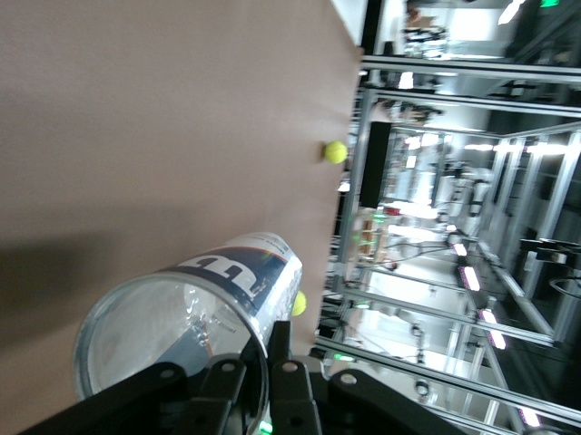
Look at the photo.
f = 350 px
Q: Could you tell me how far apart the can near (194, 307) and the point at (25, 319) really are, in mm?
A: approx 151 mm
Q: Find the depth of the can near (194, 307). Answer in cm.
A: 21.3 cm.
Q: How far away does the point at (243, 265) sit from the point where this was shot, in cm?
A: About 16.6 cm.
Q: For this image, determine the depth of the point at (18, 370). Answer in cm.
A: It's about 26.4 cm away.
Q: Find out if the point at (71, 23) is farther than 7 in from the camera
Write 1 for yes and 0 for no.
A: 1
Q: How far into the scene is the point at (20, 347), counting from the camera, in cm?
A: The depth is 26.2 cm.
